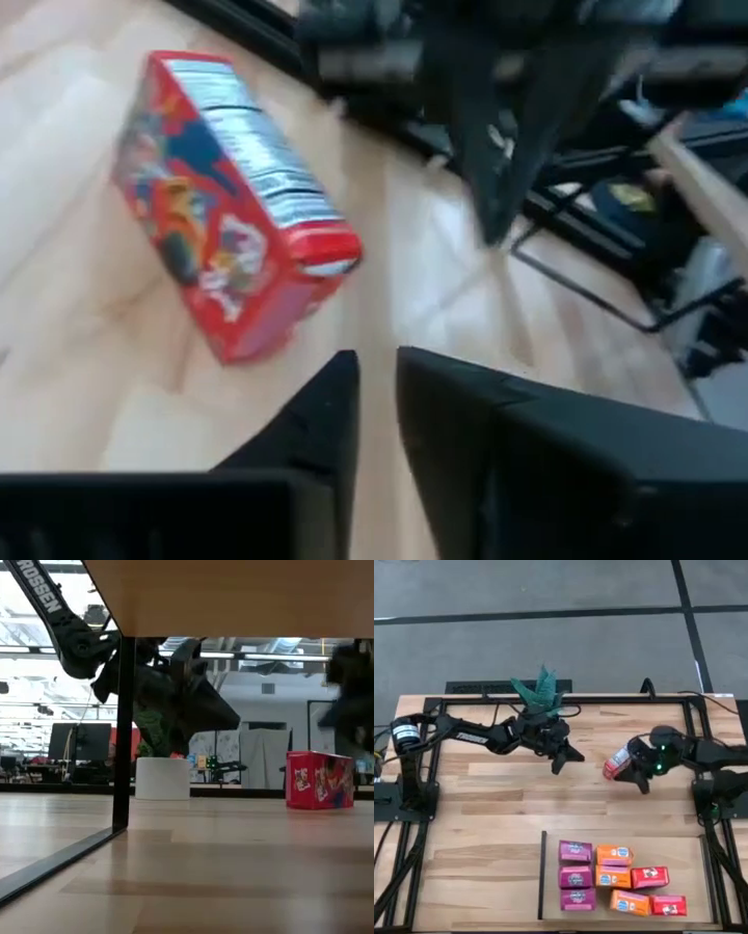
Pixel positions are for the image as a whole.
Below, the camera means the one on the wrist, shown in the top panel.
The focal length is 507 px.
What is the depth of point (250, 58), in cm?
41.8
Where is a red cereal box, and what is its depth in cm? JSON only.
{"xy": [227, 183], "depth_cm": 20.4}
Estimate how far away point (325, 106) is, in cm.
43.8
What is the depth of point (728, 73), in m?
0.20
